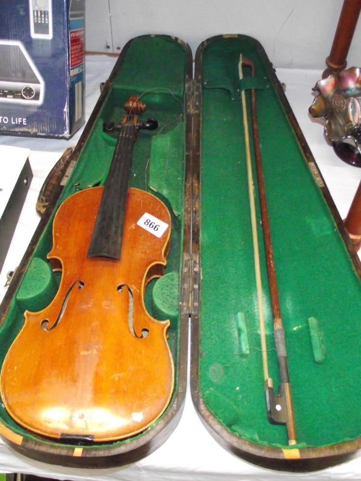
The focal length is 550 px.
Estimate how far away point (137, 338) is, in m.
0.713
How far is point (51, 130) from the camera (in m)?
1.045
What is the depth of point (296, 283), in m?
0.852
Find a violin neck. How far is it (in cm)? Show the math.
Pixel: (113, 199)
Edge pixels: (103, 257), (129, 123)
Size in the image = sqrt((129 - 103)**2 + (257 - 123)**2) = 136 px
Physical size ~ 20.7 cm
Distance from the camera = focal length * physical size / size in the image = 550 * 20.7 / 136 = 83.7 cm
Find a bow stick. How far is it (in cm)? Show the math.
Pixel: (284, 395)
Edge pixels: (241, 55), (290, 444)
Size in the image = sqrt((290 - 241)**2 + (444 - 55)**2) = 392 px
Physical size ~ 55.0 cm
Distance from the camera = focal length * physical size / size in the image = 550 * 55.0 / 392 = 77.2 cm
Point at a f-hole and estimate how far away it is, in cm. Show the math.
Pixel: (131, 311)
Edge pixels: (122, 284), (140, 338)
Size in the image = sqrt((140 - 122)**2 + (338 - 284)**2) = 57 px
Physical size ~ 7.8 cm
Distance from the camera = focal length * physical size / size in the image = 550 * 7.8 / 57 = 75.3 cm
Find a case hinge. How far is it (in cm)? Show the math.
Pixel: (195, 284)
Edge pixels: (194, 314), (195, 254)
Size in the image = sqrt((195 - 194)**2 + (314 - 254)**2) = 60 px
Physical size ~ 9.0 cm
Distance from the camera = focal length * physical size / size in the image = 550 * 9.0 / 60 = 82.5 cm
